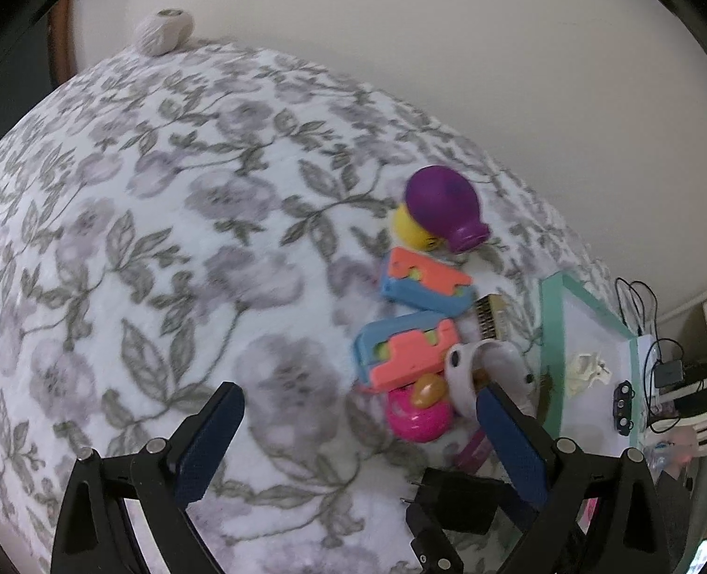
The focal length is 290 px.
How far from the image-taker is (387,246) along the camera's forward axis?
225mm

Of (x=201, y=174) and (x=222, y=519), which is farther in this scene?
(x=201, y=174)

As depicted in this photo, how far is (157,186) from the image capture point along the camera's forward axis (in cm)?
18.9

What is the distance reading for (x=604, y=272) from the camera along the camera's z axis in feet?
1.176

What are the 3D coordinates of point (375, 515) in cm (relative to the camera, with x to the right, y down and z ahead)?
(1.3, 14.1, 13.7)

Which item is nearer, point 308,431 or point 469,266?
point 308,431

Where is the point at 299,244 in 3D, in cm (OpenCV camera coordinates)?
(-3.9, -3.1, 20.3)

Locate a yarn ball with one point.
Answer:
[162, 31]

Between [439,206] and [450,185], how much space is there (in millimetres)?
19

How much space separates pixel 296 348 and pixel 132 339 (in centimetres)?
11.0

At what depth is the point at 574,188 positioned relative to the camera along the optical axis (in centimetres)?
35.1

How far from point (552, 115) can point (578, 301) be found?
0.273 m

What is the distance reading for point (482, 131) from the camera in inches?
14.39

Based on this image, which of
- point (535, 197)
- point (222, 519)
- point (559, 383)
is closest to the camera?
point (222, 519)

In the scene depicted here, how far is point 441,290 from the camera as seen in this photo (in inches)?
7.77

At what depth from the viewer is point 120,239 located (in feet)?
0.531

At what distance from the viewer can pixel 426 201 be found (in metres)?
0.189

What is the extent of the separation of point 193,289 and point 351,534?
0.611ft
